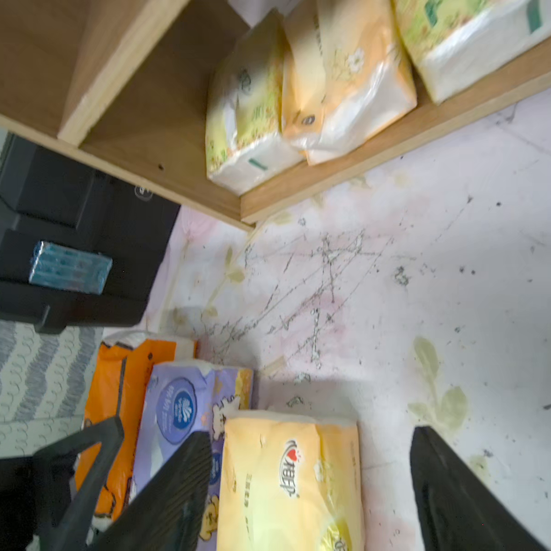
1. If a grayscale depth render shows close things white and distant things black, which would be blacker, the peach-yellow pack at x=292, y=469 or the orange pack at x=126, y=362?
The orange pack.
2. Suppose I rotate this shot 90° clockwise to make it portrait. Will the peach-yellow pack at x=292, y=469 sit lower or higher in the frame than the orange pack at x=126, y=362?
Lower.
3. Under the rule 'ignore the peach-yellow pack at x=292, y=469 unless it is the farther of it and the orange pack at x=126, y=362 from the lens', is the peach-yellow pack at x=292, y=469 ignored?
Yes.
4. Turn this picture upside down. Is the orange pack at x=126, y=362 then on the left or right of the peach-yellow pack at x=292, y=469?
Right.
